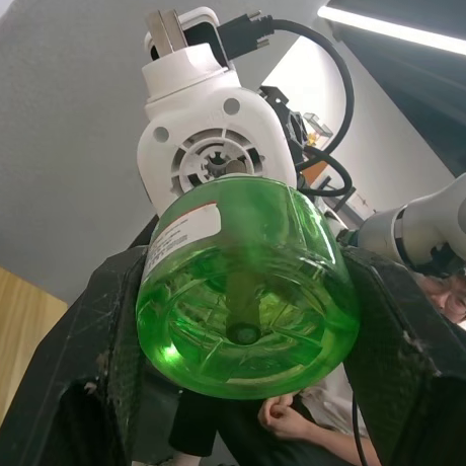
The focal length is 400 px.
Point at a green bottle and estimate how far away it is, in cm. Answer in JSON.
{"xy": [247, 309], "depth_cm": 7.7}
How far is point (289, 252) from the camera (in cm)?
7.0
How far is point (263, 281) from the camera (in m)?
0.073
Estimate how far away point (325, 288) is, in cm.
7.3
